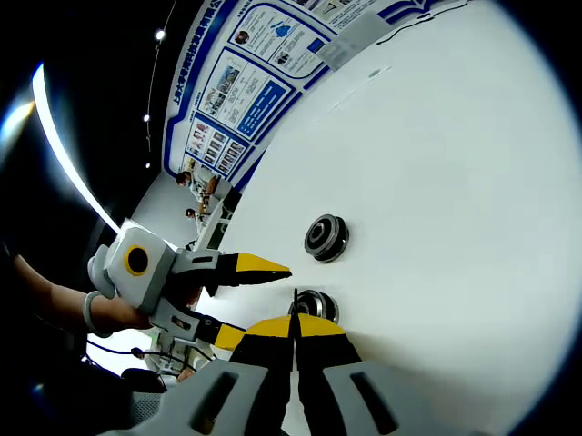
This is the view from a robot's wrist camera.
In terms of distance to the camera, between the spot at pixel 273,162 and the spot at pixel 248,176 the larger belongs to the spot at pixel 248,176.
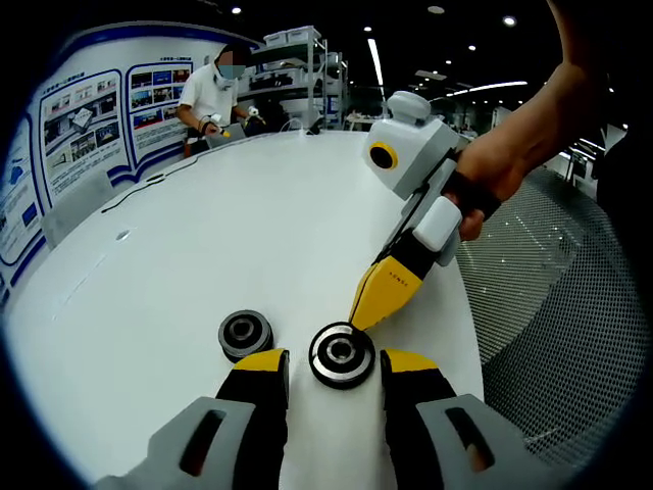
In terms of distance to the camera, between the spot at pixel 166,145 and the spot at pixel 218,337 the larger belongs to the spot at pixel 166,145.
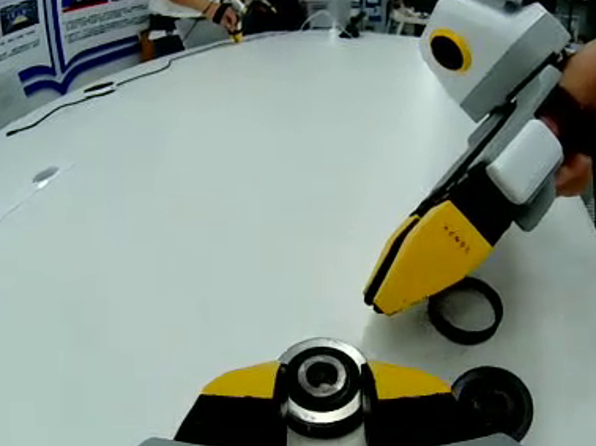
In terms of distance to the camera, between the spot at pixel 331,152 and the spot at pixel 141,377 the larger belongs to the spot at pixel 331,152.
